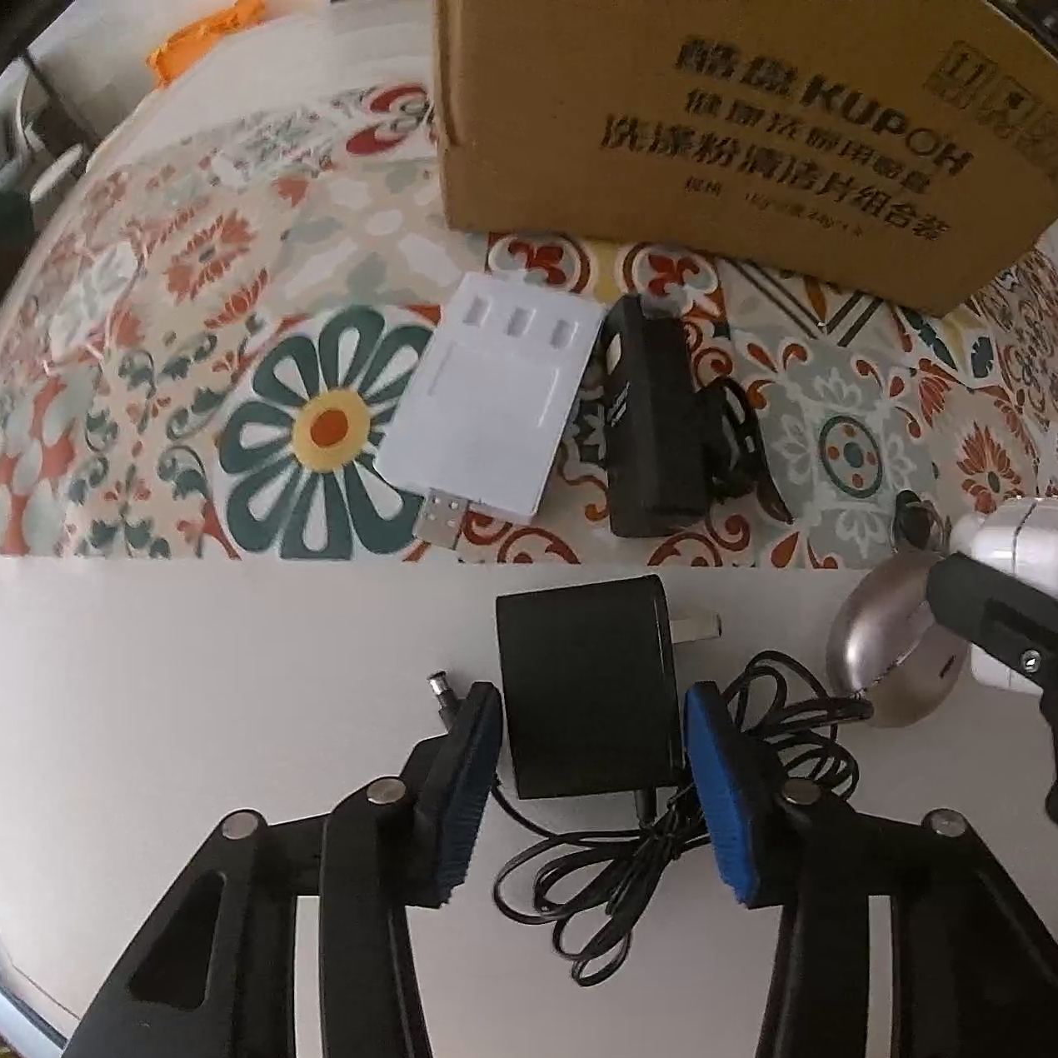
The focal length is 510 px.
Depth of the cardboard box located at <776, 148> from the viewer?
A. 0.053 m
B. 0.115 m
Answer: B. 0.115 m
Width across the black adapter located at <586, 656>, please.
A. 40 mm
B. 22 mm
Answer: A. 40 mm
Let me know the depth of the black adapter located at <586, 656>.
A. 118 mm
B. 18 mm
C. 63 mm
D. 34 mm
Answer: A. 118 mm
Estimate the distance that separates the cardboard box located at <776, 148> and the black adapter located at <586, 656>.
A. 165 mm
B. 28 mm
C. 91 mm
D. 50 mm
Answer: A. 165 mm
